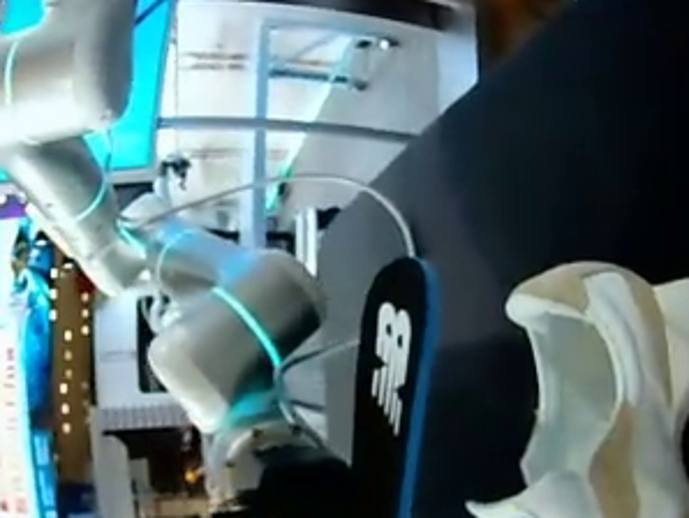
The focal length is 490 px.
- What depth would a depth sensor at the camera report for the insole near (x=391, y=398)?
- 207 mm
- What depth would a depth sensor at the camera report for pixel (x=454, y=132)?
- 586 mm
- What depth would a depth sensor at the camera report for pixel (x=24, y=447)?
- 5189 mm
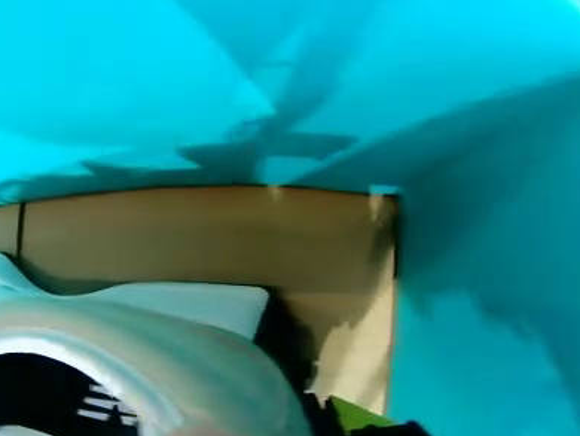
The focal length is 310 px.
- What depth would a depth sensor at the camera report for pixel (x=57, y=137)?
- 83 mm
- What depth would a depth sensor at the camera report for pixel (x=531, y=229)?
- 65 mm
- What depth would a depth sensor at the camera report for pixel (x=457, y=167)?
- 102 mm
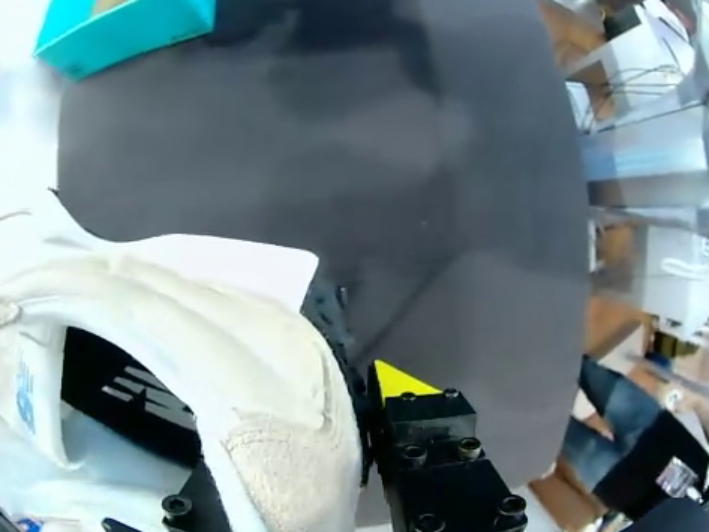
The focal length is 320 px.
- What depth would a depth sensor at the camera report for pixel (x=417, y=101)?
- 421 mm
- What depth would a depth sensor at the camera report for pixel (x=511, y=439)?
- 536 mm
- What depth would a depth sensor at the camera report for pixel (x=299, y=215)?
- 427 mm
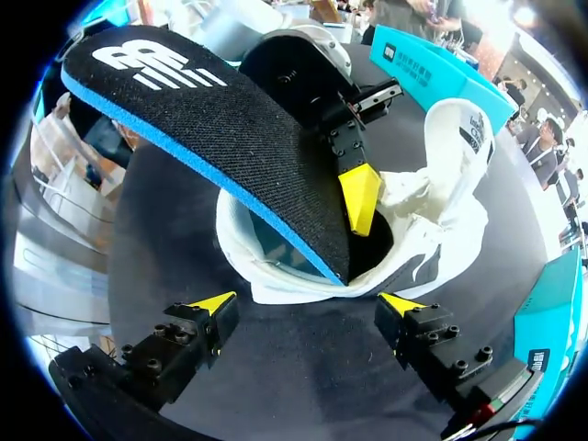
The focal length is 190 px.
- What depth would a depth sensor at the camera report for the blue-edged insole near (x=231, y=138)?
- 56 mm
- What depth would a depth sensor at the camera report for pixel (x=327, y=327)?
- 171 mm
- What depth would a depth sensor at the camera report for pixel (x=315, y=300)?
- 175 mm
